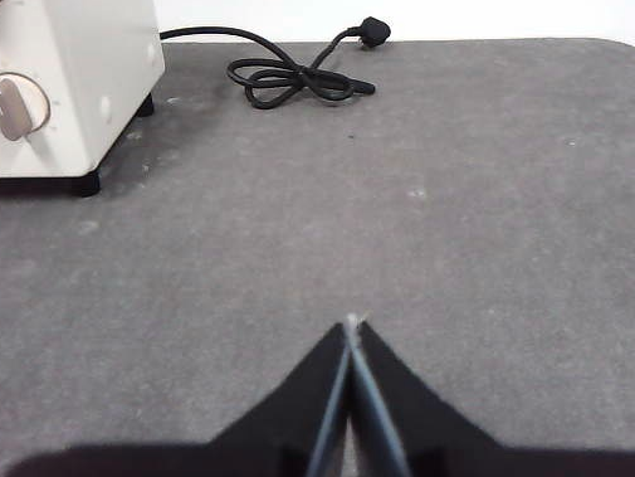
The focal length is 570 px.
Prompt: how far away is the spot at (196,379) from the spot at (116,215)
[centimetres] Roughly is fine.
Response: 17 cm

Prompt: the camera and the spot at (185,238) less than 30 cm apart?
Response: No

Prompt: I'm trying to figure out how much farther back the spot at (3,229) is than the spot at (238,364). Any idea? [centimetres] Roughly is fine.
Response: 10 cm

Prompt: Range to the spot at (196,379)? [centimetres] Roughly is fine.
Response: 28 cm

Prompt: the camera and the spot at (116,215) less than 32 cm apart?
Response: No

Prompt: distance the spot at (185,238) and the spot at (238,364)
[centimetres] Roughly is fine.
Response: 12 cm

